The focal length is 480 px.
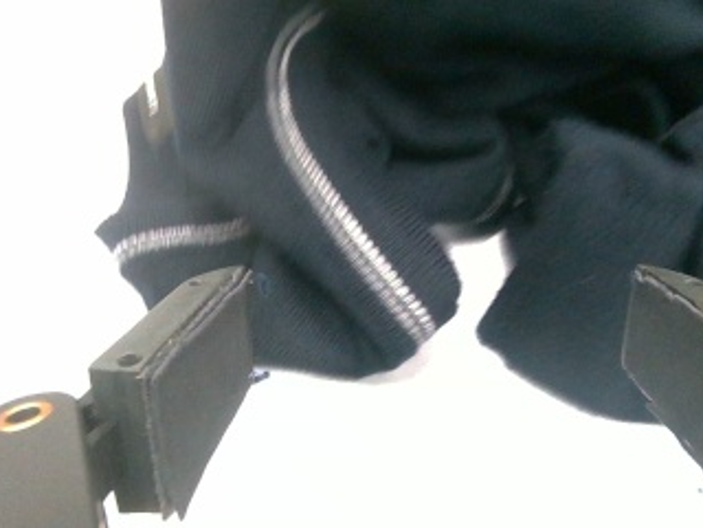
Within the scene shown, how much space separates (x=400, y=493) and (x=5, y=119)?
222 mm

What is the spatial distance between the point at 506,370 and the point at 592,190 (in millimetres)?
69

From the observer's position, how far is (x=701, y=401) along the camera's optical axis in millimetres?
75

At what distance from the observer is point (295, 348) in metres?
0.15

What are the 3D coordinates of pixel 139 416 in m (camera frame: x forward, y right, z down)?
(0.060, -0.026, 0.019)

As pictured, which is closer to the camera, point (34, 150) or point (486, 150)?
point (486, 150)

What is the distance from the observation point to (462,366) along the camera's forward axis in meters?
0.16

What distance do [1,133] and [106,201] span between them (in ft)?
0.20

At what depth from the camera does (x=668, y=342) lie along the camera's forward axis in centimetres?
8.3

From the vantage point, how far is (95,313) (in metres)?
0.17

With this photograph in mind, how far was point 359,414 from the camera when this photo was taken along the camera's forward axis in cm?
15.1

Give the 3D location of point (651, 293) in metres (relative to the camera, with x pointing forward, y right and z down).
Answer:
(0.086, 0.057, 0.006)

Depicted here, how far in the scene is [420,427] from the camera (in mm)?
150

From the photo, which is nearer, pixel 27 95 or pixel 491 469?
pixel 491 469

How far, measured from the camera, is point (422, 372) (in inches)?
6.35

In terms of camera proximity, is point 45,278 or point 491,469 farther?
point 45,278

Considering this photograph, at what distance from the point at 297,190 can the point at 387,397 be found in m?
0.07

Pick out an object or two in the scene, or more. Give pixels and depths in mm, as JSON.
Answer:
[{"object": "silver zipper", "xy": [348, 227], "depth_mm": 134}]
